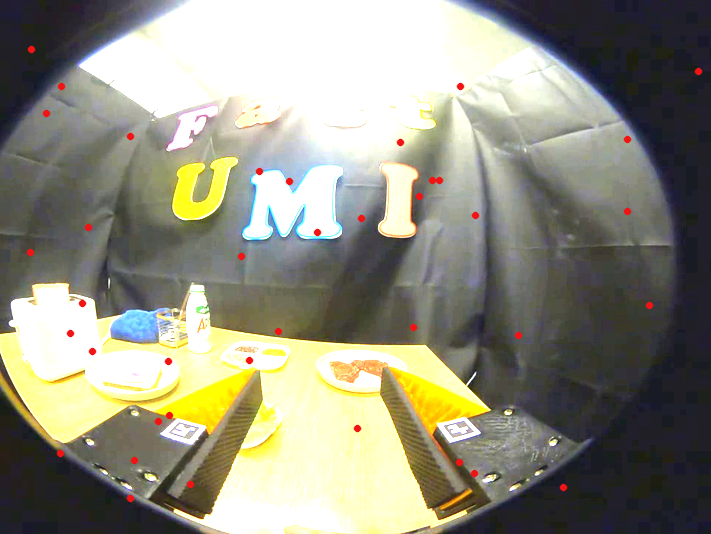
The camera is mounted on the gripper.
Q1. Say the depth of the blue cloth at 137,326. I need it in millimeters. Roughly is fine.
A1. Around 447 mm.

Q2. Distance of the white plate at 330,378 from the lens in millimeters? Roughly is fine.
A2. The depth is 440 mm.

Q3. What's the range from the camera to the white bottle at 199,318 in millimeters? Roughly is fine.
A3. Looks like 510 mm.

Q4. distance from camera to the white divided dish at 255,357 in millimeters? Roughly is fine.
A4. It's 527 mm away.

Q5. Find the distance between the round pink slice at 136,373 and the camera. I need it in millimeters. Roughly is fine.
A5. The depth is 266 mm.

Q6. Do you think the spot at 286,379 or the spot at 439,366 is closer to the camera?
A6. The spot at 286,379 is closest.

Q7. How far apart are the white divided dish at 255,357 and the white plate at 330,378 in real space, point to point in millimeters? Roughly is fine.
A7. 215 mm

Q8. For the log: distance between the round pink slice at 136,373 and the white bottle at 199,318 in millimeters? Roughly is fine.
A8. roughly 256 mm

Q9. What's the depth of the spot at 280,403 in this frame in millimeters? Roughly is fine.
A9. That's 358 mm.

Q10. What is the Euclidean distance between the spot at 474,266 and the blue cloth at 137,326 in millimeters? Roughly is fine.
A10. Straight line: 1077 mm.

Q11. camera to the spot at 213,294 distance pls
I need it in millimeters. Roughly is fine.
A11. Its depth is about 779 mm.

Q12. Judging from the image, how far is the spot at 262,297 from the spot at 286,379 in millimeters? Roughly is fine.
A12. It comes to 403 mm.

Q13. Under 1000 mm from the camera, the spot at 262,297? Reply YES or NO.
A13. YES

